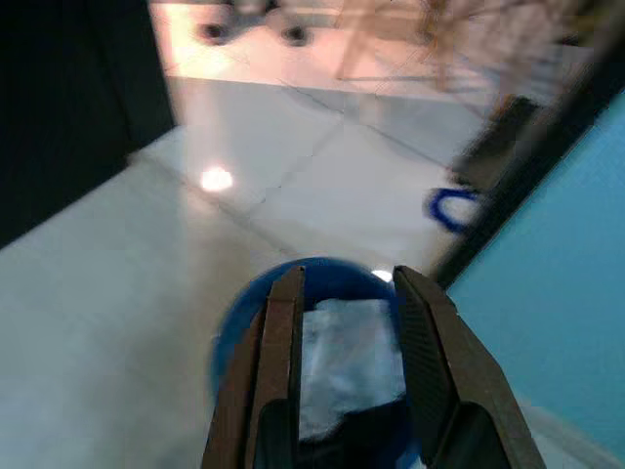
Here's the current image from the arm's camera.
Between the spot at 208,224 and the spot at 181,326, the one that lies farther from the camera is the spot at 208,224.
From the viewpoint of this photo, the spot at 168,334 is 32.0 inches away.
The spot at 548,174 appears at a camera distance of 16.5 inches.
The depth of the spot at 207,235 is 36.7 inches.
The camera is separated from the spot at 34,323 by 31.7 inches.
